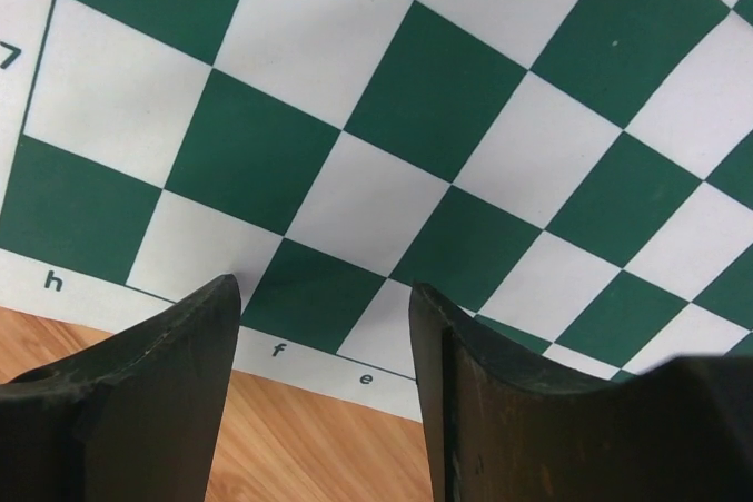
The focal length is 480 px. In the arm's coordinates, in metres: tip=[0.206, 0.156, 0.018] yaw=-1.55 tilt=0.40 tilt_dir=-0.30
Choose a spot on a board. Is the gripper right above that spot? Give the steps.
Board: pixel (514, 135)
Going straight down, the gripper lands at: (320, 279)
Error right in the image ≈ 0.056 m
Error up in the image ≈ 0.046 m
Image right, in the arm's axes = (cos(yaw), sin(yaw)) = (cos(-1.55), sin(-1.55)) = (0.021, -1.000)
Image up, in the arm's axes = (-sin(yaw), cos(yaw)) = (1.000, 0.021)
Move = error right × image right + error up × image up = 0.056 × (0.021, -1.000) + 0.046 × (1.000, 0.021) = (0.047, -0.055) m
Goal = tip + move = (0.206, 0.156) + (0.047, -0.055) = (0.253, 0.101) m
Length of the move = √(0.047² + (-0.055)²) = 0.072 m
Lined up (within 0.02 m)? 0.072 ≥ 0.02, so no
